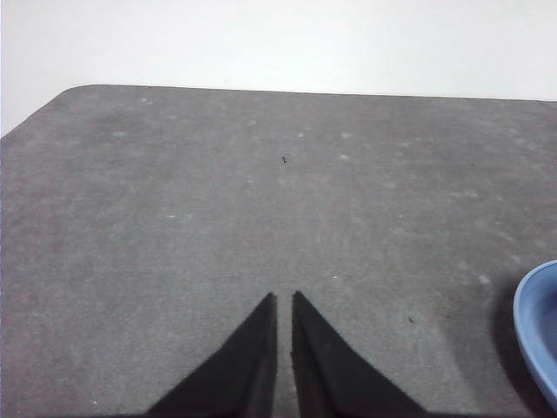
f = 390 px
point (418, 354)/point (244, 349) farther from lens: point (418, 354)
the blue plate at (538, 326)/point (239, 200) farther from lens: point (239, 200)
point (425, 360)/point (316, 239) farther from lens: point (316, 239)
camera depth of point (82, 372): 9 inches
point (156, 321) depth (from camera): 10 inches
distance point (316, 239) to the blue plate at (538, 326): 7 inches
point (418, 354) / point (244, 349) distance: 8 inches
